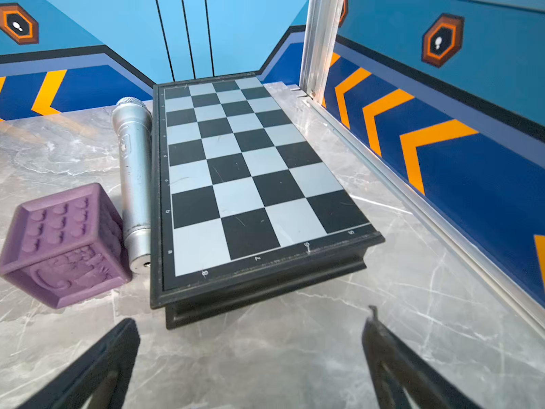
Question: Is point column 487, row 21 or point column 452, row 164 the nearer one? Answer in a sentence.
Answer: Pretty sure it's point column 487, row 21.

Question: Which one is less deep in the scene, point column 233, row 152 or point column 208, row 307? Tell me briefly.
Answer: Point column 208, row 307, by the look of it.

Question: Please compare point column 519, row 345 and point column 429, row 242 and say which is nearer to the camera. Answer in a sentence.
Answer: That would be point column 519, row 345.

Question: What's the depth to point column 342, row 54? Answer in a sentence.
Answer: I'd say 40.2 cm.

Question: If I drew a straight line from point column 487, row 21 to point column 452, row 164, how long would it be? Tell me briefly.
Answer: 13.0 cm

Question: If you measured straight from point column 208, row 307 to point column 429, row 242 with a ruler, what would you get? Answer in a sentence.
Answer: That's roughly 19.5 cm.

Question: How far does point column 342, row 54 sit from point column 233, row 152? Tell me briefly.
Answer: About 30.3 cm apart.

